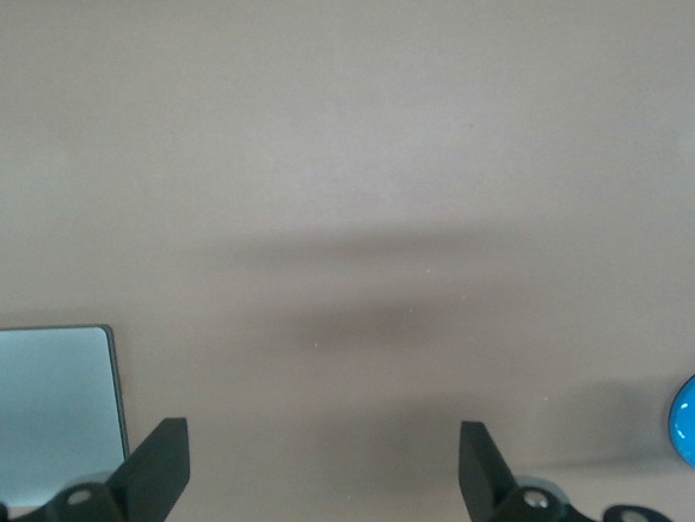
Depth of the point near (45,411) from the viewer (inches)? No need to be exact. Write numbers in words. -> twenty-one inches
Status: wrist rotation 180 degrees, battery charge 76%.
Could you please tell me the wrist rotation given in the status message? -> 180 degrees
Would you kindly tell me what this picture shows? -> A pale, plain surface is seen from above, with two dark gripper fingers at the bottom, a light grey-blue panel with a dark rim at the left edge, and part of a shiny blue rounded object at the right edge.
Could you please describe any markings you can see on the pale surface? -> A few tiny white specks
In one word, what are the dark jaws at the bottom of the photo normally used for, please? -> Gripping
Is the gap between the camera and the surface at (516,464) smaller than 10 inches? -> no
